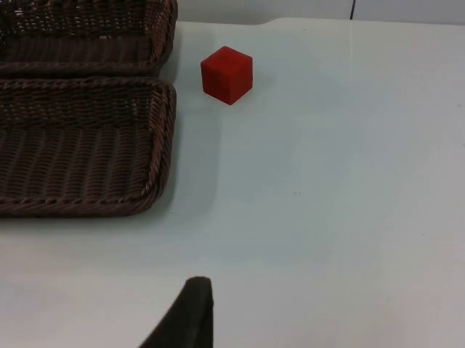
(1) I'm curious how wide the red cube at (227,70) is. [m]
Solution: I'd say 0.076 metres.
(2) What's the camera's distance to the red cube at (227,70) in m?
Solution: Around 0.562 metres.
